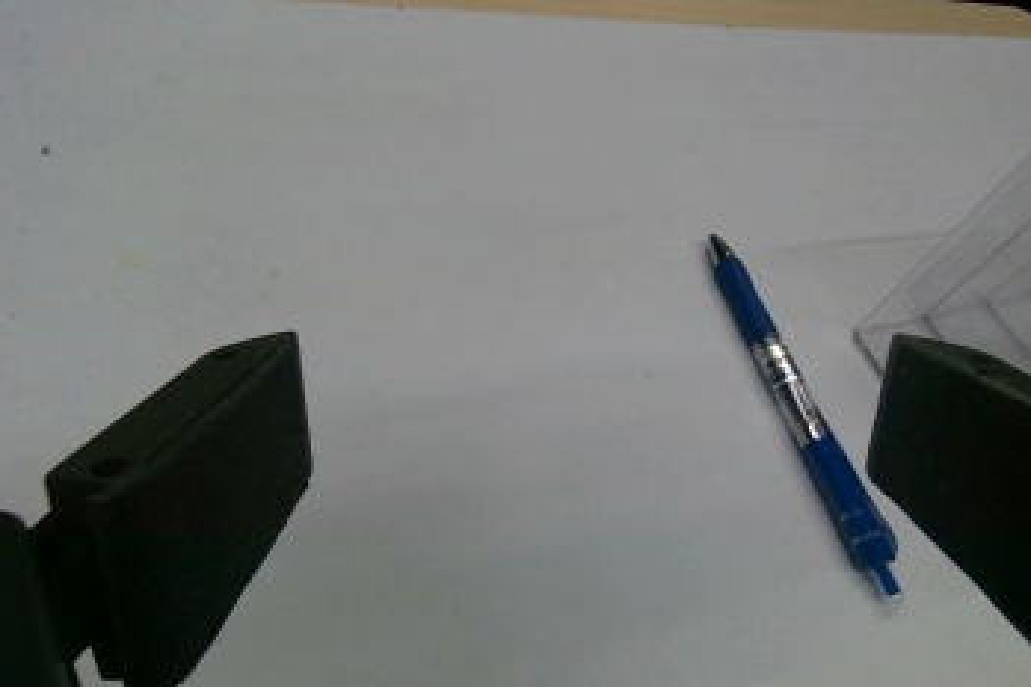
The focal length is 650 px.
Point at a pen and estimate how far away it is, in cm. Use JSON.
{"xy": [801, 410], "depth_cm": 22.3}
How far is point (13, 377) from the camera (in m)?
0.179
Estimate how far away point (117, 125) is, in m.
0.239
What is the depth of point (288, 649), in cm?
15.8
